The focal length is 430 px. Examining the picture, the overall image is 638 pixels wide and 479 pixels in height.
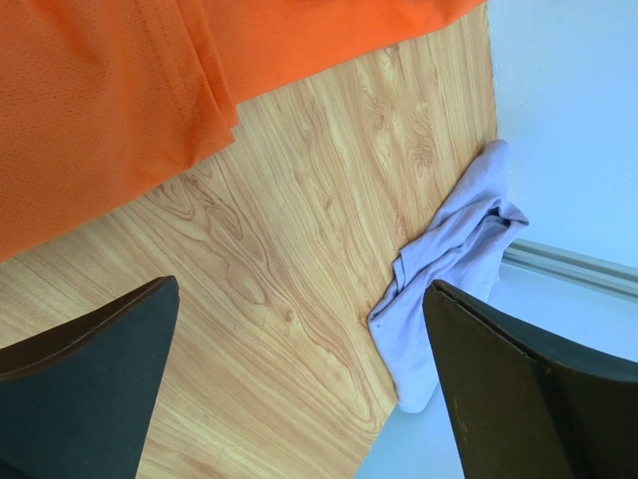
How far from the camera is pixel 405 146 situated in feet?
1.17

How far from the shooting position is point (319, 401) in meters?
0.37

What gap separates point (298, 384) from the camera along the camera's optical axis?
13.25 inches

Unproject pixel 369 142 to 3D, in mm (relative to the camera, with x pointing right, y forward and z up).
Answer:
(37, 319, 72)

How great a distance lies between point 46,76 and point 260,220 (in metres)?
0.14

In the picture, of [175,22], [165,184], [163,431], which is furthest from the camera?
[163,431]

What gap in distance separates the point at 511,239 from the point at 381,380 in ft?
0.64

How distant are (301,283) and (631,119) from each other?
0.35 m

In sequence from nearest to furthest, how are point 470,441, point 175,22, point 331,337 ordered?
1. point 470,441
2. point 175,22
3. point 331,337

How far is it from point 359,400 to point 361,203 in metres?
0.21

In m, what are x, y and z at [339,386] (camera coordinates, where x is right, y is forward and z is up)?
(0.018, 0.386, -0.132)

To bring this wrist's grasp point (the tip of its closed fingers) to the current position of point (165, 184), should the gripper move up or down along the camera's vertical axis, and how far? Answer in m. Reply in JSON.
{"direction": "up", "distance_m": 0.043}

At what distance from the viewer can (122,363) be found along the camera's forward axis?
104mm

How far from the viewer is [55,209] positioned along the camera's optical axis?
0.15 m

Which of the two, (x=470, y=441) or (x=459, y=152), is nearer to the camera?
(x=470, y=441)

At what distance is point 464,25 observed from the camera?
37.9 cm

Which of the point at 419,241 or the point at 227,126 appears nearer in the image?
the point at 227,126

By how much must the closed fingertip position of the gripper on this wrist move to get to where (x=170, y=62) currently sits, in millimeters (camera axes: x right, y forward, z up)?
(-54, 21, 88)

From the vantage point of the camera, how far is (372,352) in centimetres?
41.7

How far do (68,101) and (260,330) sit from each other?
0.604ft

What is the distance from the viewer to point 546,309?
59.1 cm

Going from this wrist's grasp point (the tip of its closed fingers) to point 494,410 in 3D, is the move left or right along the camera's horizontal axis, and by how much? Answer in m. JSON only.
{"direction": "right", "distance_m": 0.046}

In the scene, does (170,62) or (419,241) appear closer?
(170,62)

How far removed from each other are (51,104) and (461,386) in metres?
0.15

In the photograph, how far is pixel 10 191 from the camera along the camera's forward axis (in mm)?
138

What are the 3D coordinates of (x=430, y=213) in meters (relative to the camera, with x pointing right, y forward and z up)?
(0.110, 0.429, 0.026)

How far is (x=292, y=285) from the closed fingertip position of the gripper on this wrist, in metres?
0.15
